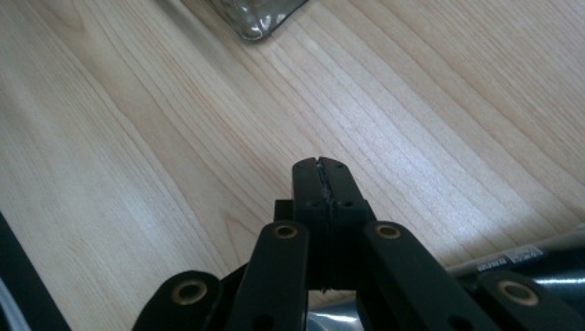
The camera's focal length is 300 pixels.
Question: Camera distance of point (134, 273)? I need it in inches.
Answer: Roughly 6.0 inches.

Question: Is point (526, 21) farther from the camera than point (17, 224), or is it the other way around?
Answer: Point (17, 224).

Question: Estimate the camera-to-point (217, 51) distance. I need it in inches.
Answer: Roughly 6.4 inches.

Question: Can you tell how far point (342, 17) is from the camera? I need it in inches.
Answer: Roughly 6.1 inches.

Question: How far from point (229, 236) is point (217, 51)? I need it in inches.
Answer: Roughly 3.9 inches.

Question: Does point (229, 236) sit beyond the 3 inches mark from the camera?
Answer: Yep.

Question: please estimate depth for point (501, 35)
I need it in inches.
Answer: Roughly 5.7 inches.

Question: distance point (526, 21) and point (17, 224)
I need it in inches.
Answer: Roughly 11.3 inches.

